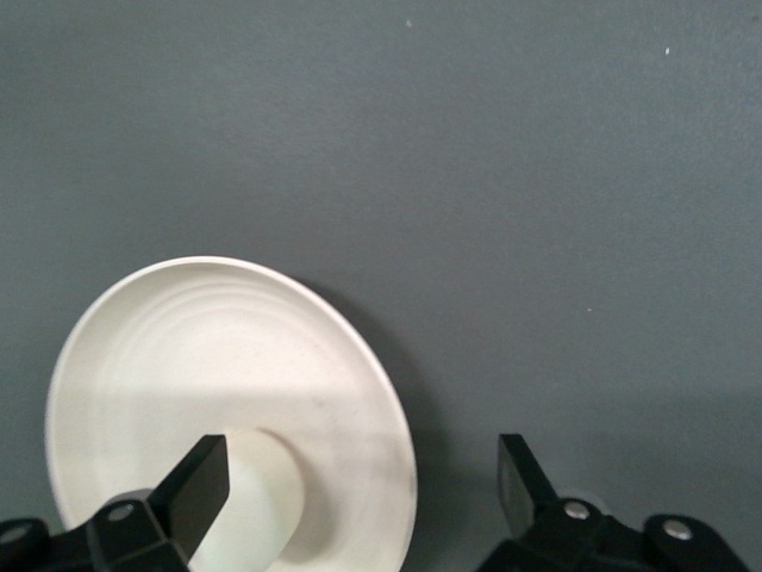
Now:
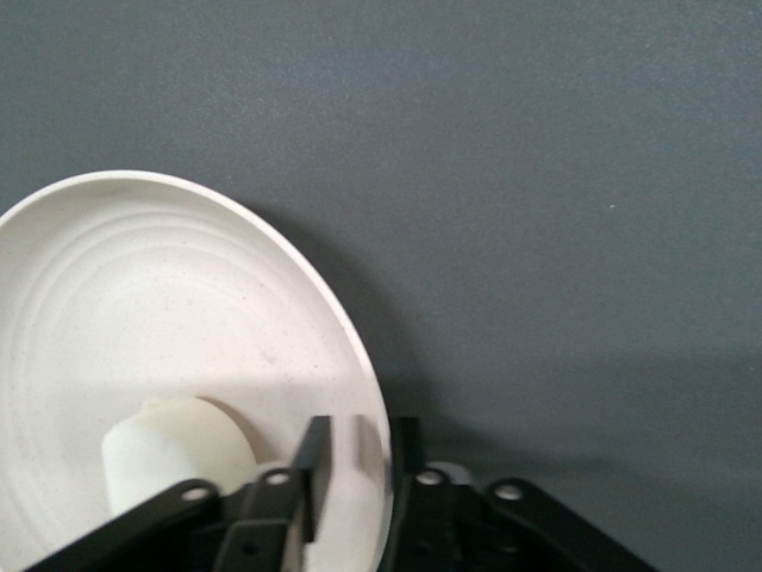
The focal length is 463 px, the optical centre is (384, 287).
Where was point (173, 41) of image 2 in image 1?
[259, 150]
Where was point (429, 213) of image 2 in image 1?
[451, 301]
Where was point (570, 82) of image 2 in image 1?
[562, 216]
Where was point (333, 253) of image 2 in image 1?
[375, 324]
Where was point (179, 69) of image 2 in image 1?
[262, 172]
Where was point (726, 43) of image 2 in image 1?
[673, 201]
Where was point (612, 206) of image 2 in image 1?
[588, 308]
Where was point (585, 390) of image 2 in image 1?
[561, 443]
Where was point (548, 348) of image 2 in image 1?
[535, 409]
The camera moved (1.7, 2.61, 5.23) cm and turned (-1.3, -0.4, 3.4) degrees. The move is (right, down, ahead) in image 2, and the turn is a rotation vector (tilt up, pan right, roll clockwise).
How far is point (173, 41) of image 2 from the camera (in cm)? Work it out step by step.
Same point in image 1: (259, 150)
Lens distortion: small
Corrected for the turn = (259, 150) rotated by (1.3, 0.4, -3.4) degrees = (253, 146)
Disparity in y = 146 - 41 = 105 px
Pixels from centre = 146 - 287 = -141 px
Depth = (focal length · move down - pixels from centre · move ahead) / disparity = (463 · 2.61 - (-141) · 5.23) / 105 = (1208.43 - (-737.43)) / 105 = 1945.86 / 105 = 18.5 cm
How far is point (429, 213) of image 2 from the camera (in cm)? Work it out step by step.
Same point in image 1: (451, 301)
Lens distortion: small
Corrected for the turn = (451, 301) rotated by (1.3, 0.4, -3.4) degrees = (455, 286)
Disparity in y = 286 - 213 = 73 px
Pixels from centre = 286 - 287 = -1 px
Depth = (focal length · move down - pixels from centre · move ahead) / disparity = (463 · 2.61 - (-1) · 5.23) / 73 = (1208.43 - (-5.23)) / 73 = 1213.66 / 73 = 16.6 cm
